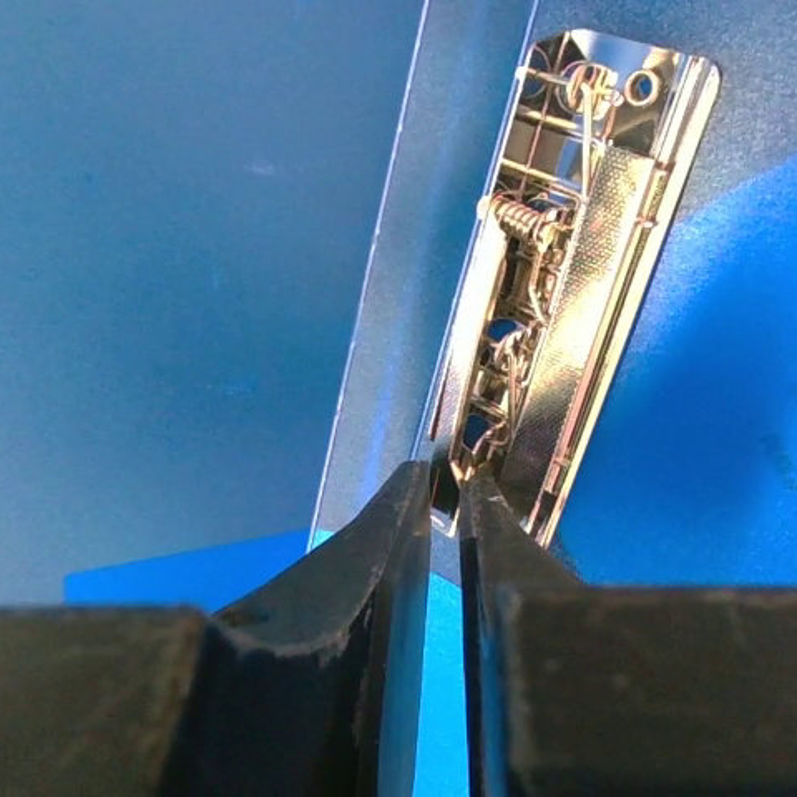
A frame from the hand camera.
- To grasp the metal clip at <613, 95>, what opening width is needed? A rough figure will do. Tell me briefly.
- From the image, the width of the metal clip at <613, 95> is estimated at 32 mm.
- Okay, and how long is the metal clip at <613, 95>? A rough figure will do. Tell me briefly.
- From one end to the other, the metal clip at <613, 95> is roughly 79 mm.
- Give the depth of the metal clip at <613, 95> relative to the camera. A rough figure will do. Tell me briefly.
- Relative to the camera, the metal clip at <613, 95> sits at a depth of 117 mm.
